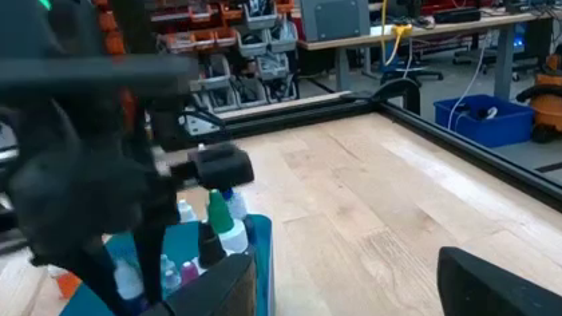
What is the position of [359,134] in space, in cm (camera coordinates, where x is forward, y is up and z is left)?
(67.9, 3.6, -12.4)

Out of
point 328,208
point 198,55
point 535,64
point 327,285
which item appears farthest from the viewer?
point 535,64

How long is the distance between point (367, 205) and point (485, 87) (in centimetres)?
326.8

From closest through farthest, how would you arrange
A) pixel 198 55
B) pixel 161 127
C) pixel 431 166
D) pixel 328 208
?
pixel 328 208, pixel 431 166, pixel 161 127, pixel 198 55

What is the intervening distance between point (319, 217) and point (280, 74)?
6.183 feet

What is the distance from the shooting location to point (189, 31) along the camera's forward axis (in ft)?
7.28

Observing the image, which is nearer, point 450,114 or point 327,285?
point 327,285

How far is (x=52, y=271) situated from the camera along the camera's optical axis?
0.40m

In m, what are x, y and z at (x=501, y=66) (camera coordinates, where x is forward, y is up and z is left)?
(2.893, 0.626, -1.506)

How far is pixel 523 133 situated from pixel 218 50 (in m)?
1.84

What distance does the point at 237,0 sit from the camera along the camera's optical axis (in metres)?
2.20

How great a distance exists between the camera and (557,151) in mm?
2359

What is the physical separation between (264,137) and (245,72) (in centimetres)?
166.0

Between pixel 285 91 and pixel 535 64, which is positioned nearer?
pixel 285 91

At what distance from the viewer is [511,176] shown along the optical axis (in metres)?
0.47

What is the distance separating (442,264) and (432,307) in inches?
9.48

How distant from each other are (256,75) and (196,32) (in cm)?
35.7

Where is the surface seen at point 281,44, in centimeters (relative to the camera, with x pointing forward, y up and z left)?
(219.7, 56.0, -0.8)

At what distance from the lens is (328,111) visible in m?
0.76

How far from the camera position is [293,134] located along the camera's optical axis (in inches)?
28.14

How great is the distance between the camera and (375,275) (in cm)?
35.5

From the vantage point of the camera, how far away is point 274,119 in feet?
2.43
